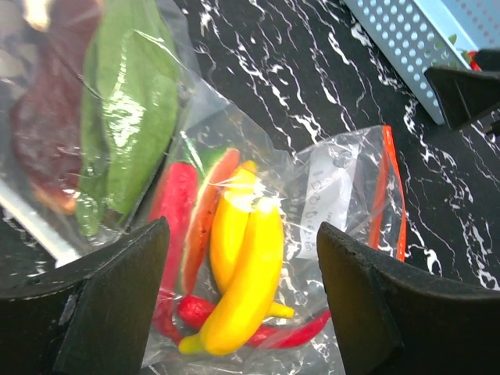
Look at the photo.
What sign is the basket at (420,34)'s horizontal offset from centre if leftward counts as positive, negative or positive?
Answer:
negative
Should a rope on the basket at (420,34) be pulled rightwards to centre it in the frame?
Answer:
no
